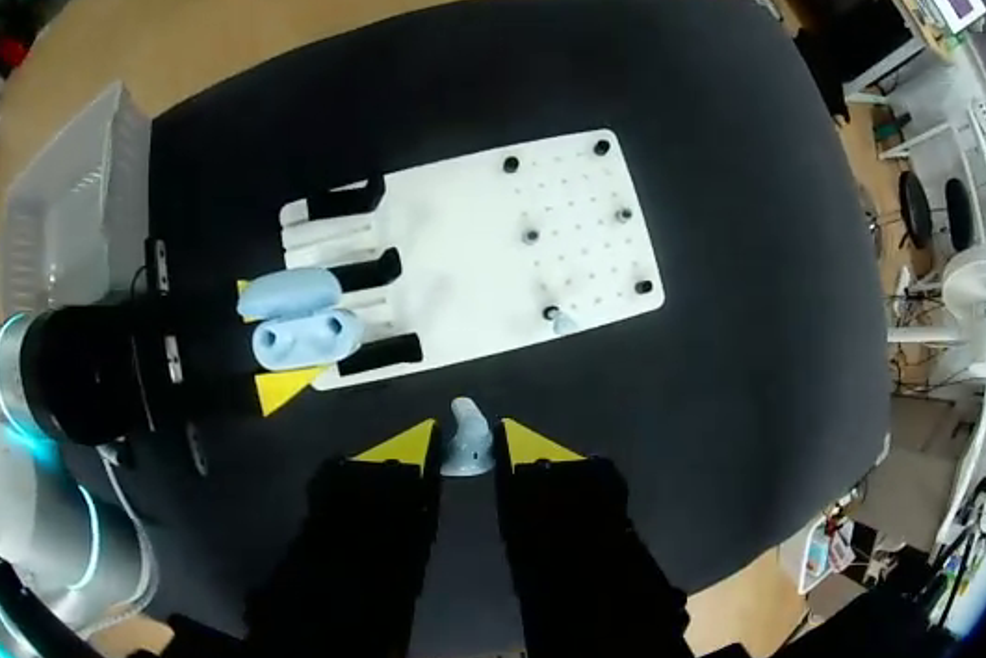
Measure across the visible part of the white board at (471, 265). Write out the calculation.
Actual span ≈ 15.9 cm
Endpoints: (446, 160), (492, 353)
Span in the image = √((492 - 446)² + (353 - 160)²) = 198 px
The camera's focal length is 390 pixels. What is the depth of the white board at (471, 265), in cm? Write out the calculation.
Depth = focal length × actual span / span in the image = 390 × 15.9 / 198 = 31.3 cm
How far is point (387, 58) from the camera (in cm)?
32.5
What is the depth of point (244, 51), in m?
1.12
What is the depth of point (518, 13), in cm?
33.2
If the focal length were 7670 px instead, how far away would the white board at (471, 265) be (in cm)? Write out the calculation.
Depth = focal length × actual span / span in the image = 7670 × 15.9 / 198 = 615.9 cm
